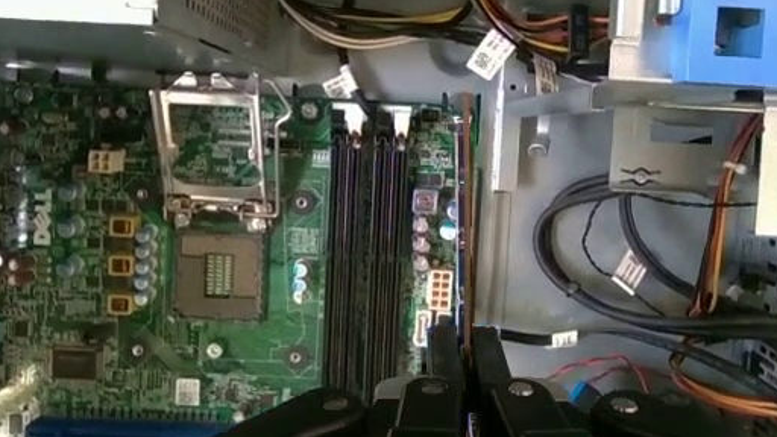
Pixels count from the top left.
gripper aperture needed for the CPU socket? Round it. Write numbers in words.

four centimetres

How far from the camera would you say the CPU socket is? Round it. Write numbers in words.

twenty-eight centimetres

